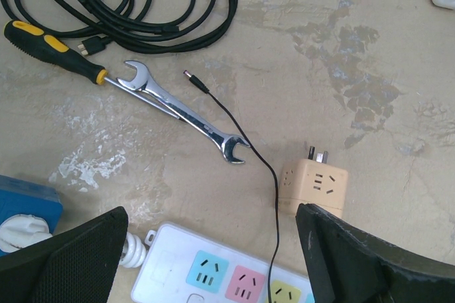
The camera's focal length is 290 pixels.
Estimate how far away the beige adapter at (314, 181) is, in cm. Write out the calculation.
Actual span ~ 7.0 cm
Endpoints: (280, 177), (346, 186)
Apparent span = sqrt((346 - 280)**2 + (186 - 177)**2) = 67 px
Depth = focal length * actual span / apparent span = 290 * 7.0 / 67 = 30.3 cm
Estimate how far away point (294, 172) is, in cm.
29.7
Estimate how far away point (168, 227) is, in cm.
27.8
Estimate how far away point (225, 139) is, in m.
0.327
